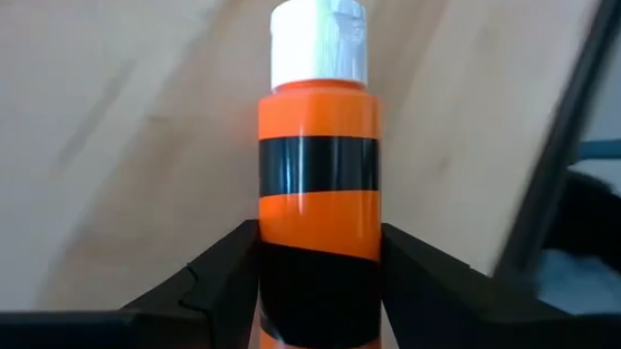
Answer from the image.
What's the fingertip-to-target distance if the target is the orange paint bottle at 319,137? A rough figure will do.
~0.04 meters
